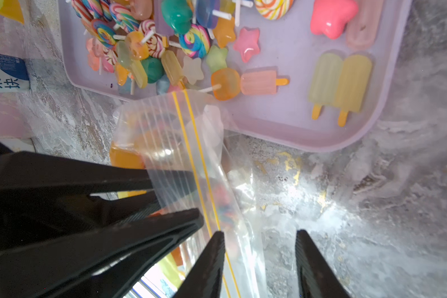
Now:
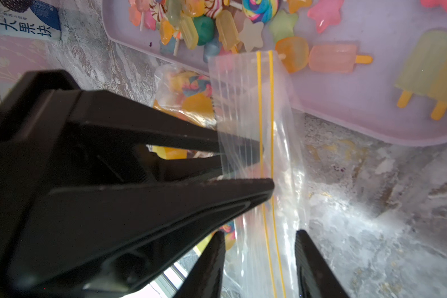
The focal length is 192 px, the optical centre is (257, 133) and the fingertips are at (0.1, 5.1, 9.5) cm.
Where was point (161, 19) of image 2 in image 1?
[115, 63]
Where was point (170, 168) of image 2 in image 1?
[113, 209]
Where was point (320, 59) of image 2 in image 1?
[249, 84]
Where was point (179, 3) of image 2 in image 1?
[127, 49]
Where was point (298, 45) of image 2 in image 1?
[230, 75]
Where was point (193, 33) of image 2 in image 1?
[142, 73]
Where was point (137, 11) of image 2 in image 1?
[94, 57]
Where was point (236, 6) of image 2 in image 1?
[177, 45]
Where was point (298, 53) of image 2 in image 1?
[231, 81]
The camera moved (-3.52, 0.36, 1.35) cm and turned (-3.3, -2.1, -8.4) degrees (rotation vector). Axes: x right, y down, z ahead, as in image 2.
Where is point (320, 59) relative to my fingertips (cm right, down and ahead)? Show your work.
In image 1: (249, 84)
Lens distortion: small
Without the rotation = (249, 84) rotated by (3.3, 2.1, 8.4) degrees = (264, 72)
Parallax in x = 264 - 320 = -56 px
Pixels from centre = 264 - 257 = 7 px
Depth = (focal length * move right - pixels from centre * move ahead) / parallax = (192 * (-3.52) - 7 * 1.35) / (-56) = (-675.84 - 9.45) / (-56) = -685.29 / (-56) = 12.2 cm
Right of the camera: about 4.0 cm
Down from the camera: about -4.4 cm
Offset = (right, down, depth) - fingertips = (4.0, -4.4, 12.2) - (0.1, 5.1, 9.5) = (3.9, -9.5, 2.7) cm
Between the fingers? no
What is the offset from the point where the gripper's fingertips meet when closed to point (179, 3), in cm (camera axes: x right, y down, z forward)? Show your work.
In image 1: (127, 49)
Lens distortion: small
Without the rotation = (127, 49) rotated by (3.3, 2.1, 8.4) degrees = (148, 20)
Parallax in x = 148 - 179 = -31 px
Pixels from centre = 148 - 257 = -109 px
Depth = (focal length * move right - pixels from centre * move ahead) / parallax = (192 * (-3.52) - (-109) * 1.35) / (-31) = (-675.84 - (-147.15)) / (-31) = -528.69 / (-31) = 17.1 cm
Right of the camera: about -7.0 cm
Down from the camera: about -10.8 cm
Offset = (right, down, depth) - fingertips = (-7.0, -10.8, 17.1) - (0.1, 5.1, 9.5) = (-7.1, -15.9, 7.6) cm
Between the fingers? no
